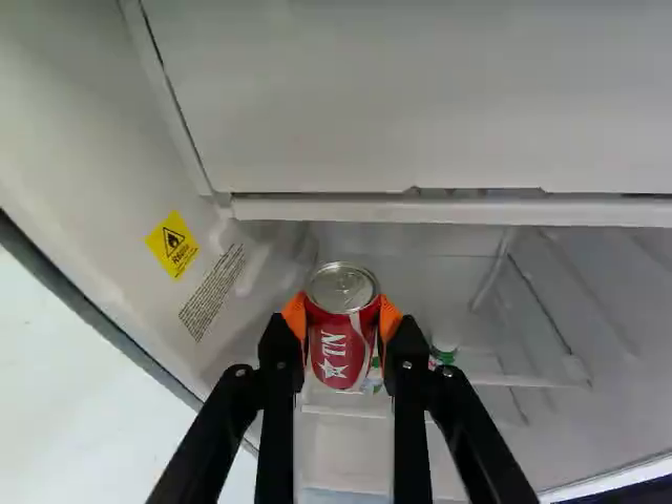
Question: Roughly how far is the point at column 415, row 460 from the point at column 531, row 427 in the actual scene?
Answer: 460 mm.

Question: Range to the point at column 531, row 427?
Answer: 396 mm.

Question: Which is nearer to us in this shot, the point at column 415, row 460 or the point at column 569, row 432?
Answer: The point at column 415, row 460.

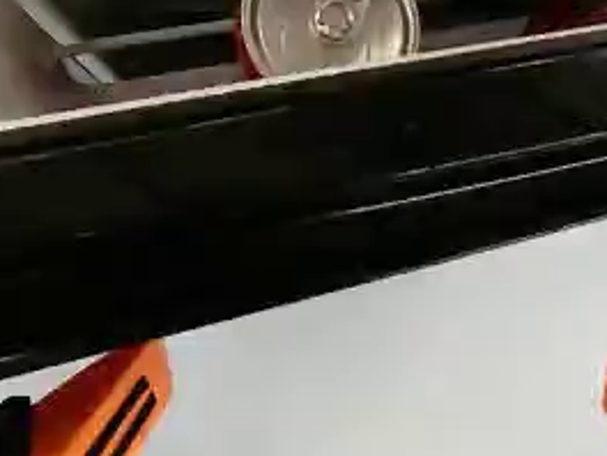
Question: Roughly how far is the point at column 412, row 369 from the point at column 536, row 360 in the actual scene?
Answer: 232 mm.

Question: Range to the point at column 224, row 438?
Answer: 877 mm.

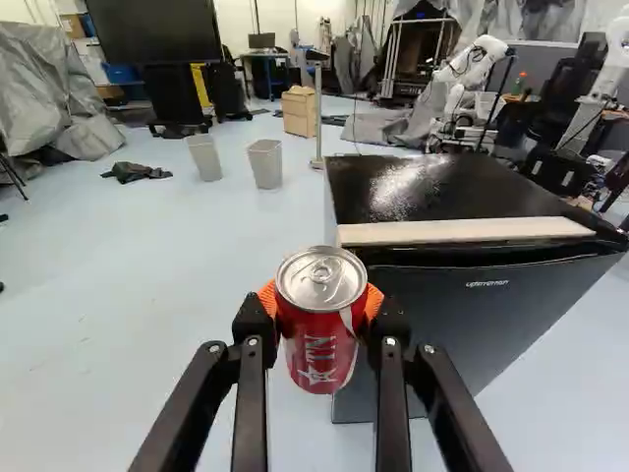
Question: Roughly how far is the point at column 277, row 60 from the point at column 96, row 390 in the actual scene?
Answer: 7045 mm.

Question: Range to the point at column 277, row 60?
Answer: 5714 mm.

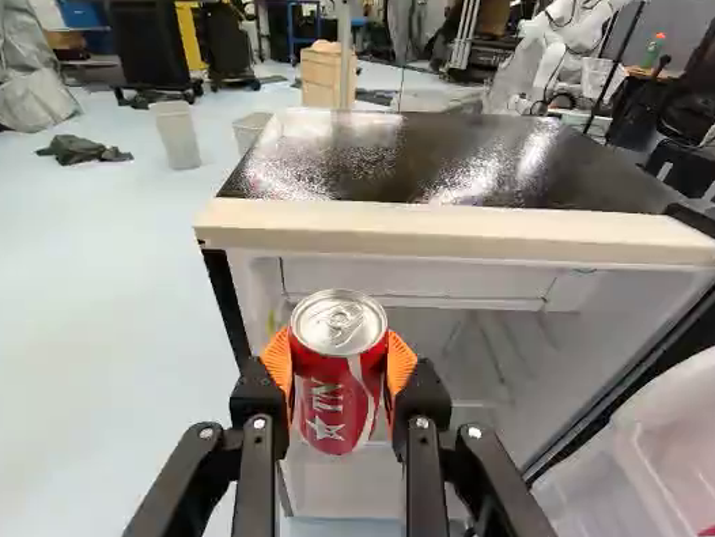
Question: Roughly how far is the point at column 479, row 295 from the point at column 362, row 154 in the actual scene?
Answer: 227 mm.

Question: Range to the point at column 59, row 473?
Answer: 747 mm.

